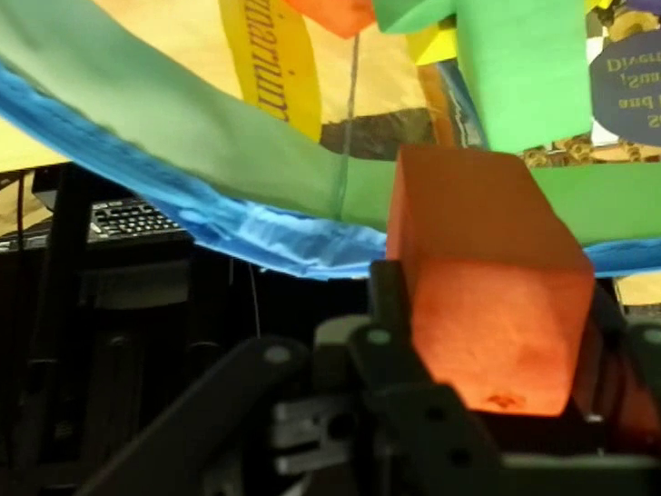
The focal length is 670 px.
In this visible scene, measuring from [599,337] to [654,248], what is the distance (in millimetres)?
119

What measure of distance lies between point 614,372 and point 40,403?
3.463 feet

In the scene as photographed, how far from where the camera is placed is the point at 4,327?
3.825ft

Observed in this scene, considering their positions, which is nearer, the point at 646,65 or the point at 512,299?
the point at 512,299

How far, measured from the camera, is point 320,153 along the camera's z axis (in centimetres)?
25.6

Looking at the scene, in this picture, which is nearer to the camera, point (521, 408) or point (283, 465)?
point (283, 465)

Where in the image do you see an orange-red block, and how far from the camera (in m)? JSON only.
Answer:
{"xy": [488, 207], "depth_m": 0.168}

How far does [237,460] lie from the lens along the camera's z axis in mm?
96

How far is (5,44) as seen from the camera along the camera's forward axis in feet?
0.564

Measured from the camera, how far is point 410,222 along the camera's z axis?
16.0 cm

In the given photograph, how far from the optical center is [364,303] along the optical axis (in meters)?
1.033

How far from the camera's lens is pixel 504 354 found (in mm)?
148

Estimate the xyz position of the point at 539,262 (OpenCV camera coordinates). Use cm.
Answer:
(4.6, 0.3, 14.3)

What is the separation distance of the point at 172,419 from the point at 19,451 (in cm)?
105.5

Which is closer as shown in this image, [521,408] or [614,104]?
[521,408]

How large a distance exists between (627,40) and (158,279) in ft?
2.865

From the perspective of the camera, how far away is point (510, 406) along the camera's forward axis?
151 millimetres

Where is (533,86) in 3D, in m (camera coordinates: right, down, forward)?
(0.069, -0.055, 0.224)
